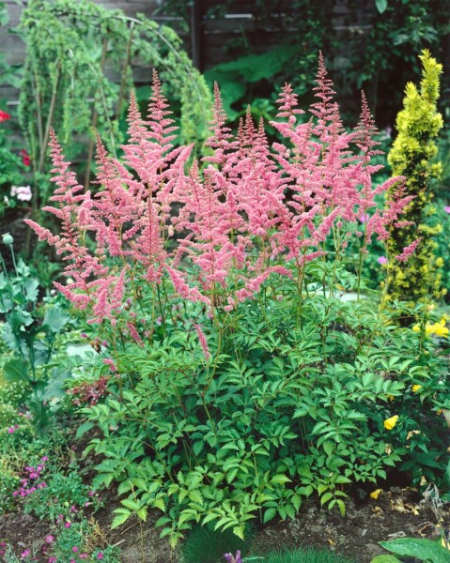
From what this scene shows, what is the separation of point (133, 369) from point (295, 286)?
33.0 inches

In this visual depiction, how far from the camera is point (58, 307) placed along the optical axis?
13.0 feet

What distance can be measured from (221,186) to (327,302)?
27.5 inches

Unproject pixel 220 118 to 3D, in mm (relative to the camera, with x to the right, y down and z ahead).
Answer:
(-20, -701, 2914)

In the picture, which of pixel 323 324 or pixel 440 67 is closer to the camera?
pixel 323 324

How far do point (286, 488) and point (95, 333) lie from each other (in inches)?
47.0

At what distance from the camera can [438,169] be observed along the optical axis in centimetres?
463

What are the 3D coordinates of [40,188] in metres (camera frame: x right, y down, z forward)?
(-1.80, -0.91, 6.62)

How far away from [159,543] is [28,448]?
44.0 inches

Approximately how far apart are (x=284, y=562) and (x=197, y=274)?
1262 millimetres

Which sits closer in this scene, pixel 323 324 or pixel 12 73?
pixel 323 324

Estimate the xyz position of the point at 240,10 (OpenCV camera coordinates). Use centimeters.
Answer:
(21, -355, 888)

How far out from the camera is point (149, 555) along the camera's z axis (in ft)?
9.66

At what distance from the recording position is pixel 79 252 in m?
2.80

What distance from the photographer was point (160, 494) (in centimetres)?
276

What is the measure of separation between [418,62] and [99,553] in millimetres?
7487

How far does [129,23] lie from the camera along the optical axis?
8102 millimetres

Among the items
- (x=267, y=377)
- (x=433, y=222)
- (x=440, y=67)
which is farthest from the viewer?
(x=433, y=222)

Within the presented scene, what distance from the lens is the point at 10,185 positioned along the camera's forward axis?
24.1ft

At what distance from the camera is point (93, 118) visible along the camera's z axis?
718 centimetres

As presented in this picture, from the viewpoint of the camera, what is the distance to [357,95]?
8766 millimetres

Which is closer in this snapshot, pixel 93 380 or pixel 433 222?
pixel 93 380

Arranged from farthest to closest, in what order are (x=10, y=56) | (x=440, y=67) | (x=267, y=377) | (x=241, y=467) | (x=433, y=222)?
1. (x=10, y=56)
2. (x=433, y=222)
3. (x=440, y=67)
4. (x=267, y=377)
5. (x=241, y=467)
